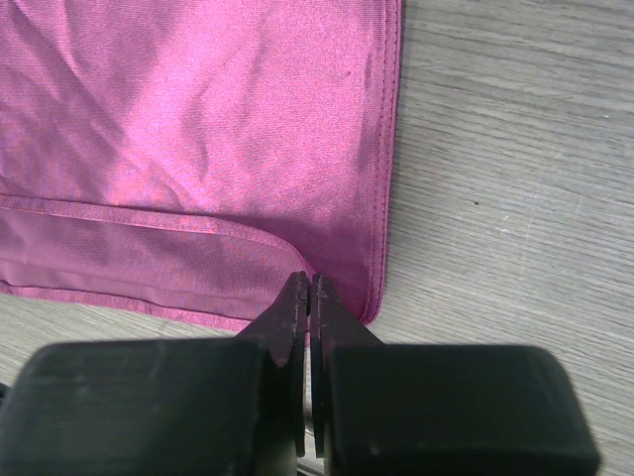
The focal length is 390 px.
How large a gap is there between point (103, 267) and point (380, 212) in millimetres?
157

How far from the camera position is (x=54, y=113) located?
0.649ft

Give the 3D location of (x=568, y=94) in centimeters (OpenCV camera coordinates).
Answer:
(9.0, -5.1, 13.8)

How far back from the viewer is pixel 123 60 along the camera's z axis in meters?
0.178

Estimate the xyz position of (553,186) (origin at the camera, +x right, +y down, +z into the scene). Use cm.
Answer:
(9.1, -2.0, 15.0)

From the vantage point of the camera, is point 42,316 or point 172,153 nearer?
point 172,153

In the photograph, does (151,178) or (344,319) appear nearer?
(344,319)

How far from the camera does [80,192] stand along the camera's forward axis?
20.9 centimetres

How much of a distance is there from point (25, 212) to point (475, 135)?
242 mm

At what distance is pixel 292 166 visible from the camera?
17.4 centimetres

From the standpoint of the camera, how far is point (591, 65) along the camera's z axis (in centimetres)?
13.4

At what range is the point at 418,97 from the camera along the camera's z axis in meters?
0.152

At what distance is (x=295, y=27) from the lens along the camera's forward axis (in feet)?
0.505

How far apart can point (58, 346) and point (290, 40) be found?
15.1cm

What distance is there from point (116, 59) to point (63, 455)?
0.639 feet

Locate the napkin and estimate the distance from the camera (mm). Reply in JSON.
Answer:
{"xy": [198, 129], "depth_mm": 180}

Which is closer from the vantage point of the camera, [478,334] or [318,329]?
[318,329]

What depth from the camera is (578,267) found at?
0.157 metres
